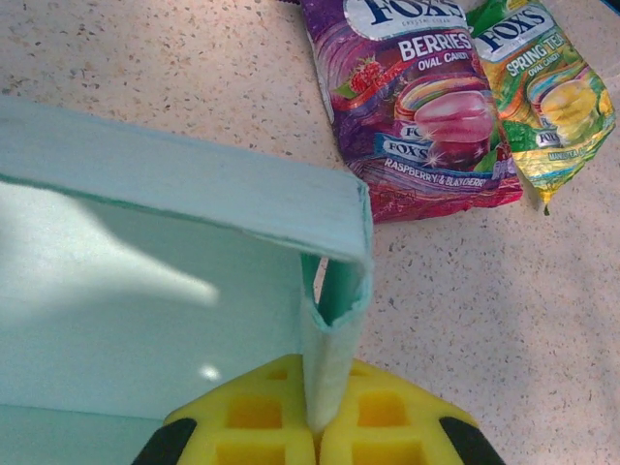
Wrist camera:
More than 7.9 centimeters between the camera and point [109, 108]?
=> Yes
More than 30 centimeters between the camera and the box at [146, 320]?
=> No
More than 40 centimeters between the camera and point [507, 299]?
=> No
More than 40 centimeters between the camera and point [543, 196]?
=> No
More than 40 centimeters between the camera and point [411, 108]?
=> No
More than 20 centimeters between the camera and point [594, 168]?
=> Yes
